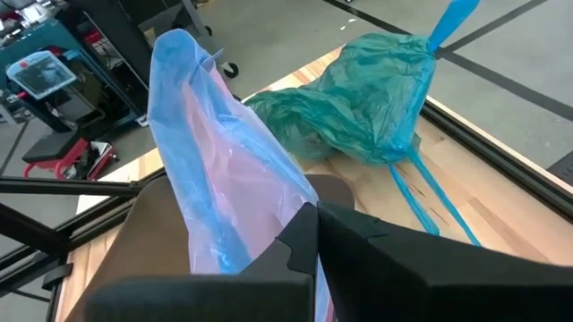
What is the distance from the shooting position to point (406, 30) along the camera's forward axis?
2.128 metres

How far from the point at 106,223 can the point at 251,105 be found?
38.1 centimetres

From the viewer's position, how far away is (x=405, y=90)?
0.360 m

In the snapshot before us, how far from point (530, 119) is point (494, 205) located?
4.250ft

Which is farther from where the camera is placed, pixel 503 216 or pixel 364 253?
pixel 503 216

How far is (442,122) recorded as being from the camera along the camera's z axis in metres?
0.470

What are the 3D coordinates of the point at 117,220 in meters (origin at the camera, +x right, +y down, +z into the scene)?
(-0.347, 0.117, 0.587)

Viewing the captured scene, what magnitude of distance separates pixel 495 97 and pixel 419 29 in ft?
2.934

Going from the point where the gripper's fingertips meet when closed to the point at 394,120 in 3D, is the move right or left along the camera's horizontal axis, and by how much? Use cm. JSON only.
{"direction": "right", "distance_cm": 12.2}

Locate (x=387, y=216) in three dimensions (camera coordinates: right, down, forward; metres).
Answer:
(0.143, 0.076, 0.415)

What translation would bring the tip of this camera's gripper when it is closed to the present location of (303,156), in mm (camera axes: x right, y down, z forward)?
(16, -31, 396)

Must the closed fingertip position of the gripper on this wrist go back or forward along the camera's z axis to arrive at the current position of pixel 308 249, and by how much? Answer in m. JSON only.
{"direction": "back", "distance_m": 0.040}

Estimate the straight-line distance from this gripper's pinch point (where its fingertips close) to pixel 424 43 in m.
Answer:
0.348

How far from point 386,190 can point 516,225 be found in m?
0.162

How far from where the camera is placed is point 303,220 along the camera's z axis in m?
0.087

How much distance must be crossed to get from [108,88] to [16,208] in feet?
3.842

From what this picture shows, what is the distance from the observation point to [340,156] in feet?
1.685

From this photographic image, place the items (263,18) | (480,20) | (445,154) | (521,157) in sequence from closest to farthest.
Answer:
(521,157)
(445,154)
(480,20)
(263,18)

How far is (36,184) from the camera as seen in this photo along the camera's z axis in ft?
1.567

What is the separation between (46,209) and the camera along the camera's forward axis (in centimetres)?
208.9

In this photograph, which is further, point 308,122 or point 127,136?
point 127,136

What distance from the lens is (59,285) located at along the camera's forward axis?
539 mm

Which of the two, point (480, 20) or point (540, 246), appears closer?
point (540, 246)

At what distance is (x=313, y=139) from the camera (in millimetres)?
472

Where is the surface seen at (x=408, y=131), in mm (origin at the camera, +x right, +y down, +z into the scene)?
(147, -38, 352)

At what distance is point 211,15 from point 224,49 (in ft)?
3.735

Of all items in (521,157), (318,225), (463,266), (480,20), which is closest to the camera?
(463,266)
